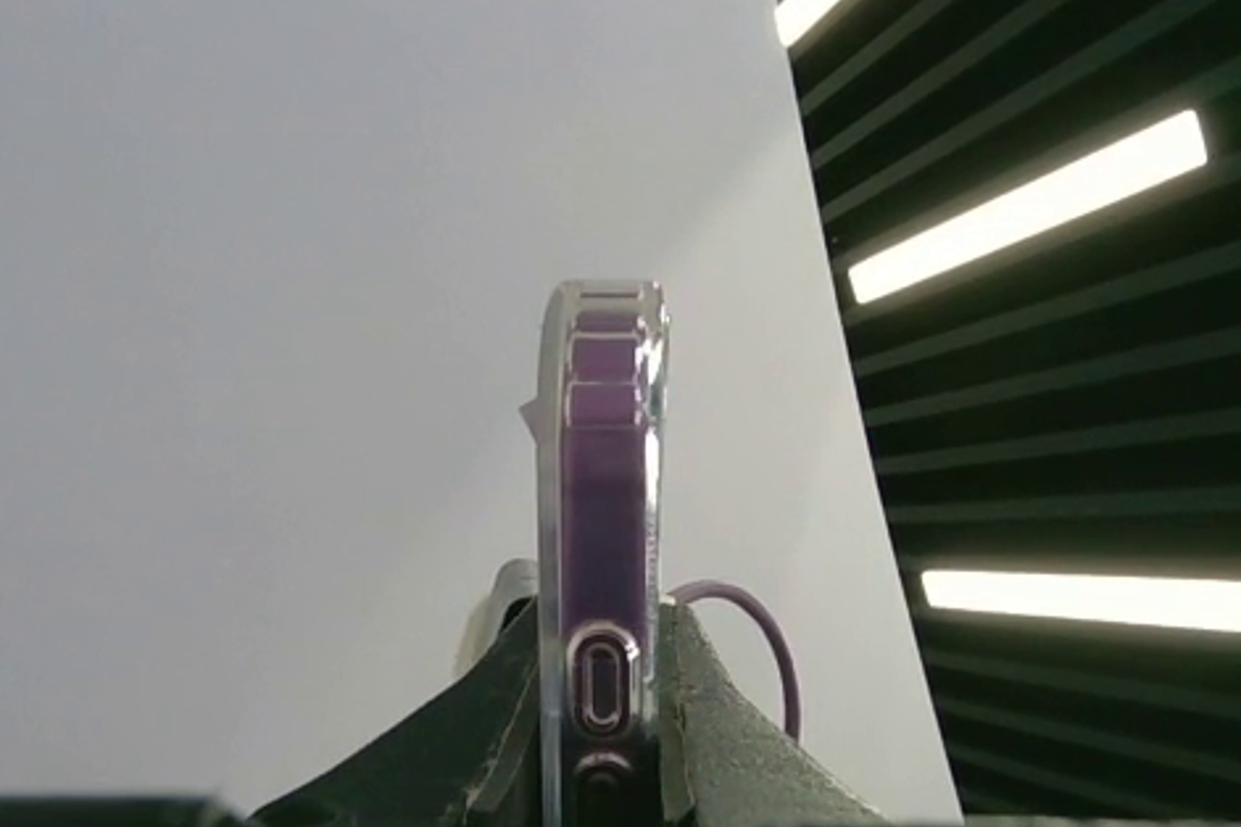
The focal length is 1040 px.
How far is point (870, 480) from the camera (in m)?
1.054
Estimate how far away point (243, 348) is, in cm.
80.7
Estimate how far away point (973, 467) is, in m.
2.981
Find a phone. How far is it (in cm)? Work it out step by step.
Pixel: (607, 330)
Edges: (541, 701), (654, 702)
Span in the image = sqrt((654 - 541)**2 + (702 - 701)**2) = 113 px
Real span ~ 1.1 cm
Depth = focal length * real span / span in the image = 1040 * 1.1 / 113 = 10.1 cm
